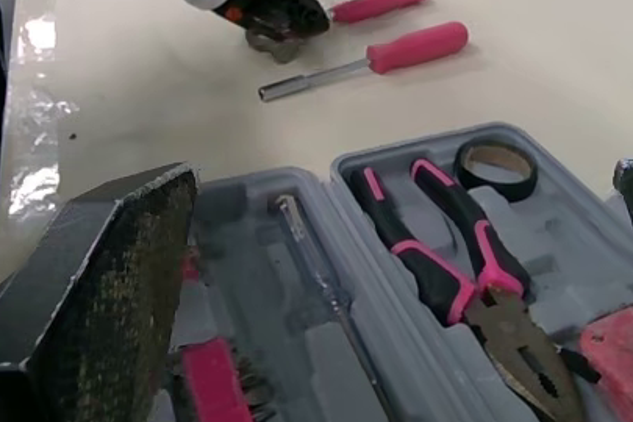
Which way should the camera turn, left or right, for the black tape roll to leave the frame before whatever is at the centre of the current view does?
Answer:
left
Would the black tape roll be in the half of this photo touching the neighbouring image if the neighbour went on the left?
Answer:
no
